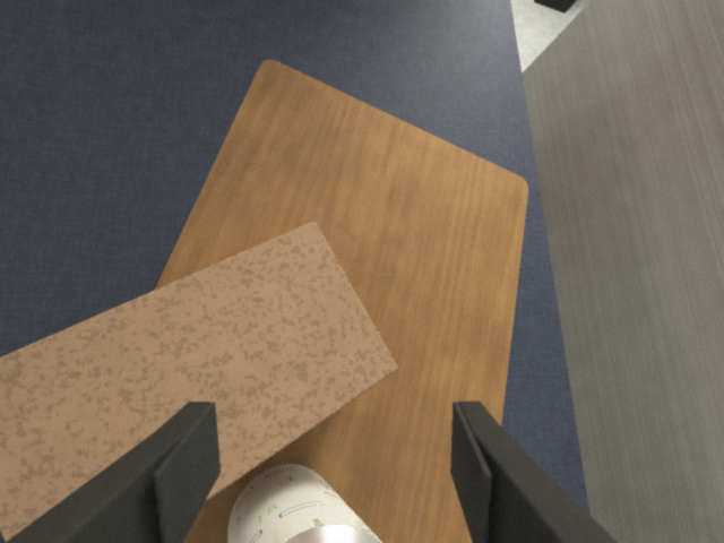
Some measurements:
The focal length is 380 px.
Operator: What's the as-the-crow-flies distance from the box at pixel column 179, row 348 to the surface at column 208, row 326 (m)? Format: JSON
Robot: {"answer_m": 0.016}
Operator: What's the z-distance of the box at pixel column 179, row 348 from the camera (m)? Format: JSON
Robot: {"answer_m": 0.176}
Operator: distance camera the surface at column 569, row 231
In m, please. Format: JSON
Robot: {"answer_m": 0.668}
Operator: camera to the surface at column 387, row 55 distance pls
In m, please. Format: JSON
Robot: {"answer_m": 0.374}
Operator: depth of the surface at column 422, row 256 relative to the surface at column 114, row 157, how much more
In m, please. Format: JSON
Robot: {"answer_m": 0.059}
Operator: From the camera, how far is the surface at column 208, row 326 (m)? Format: JSON
Robot: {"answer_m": 0.182}
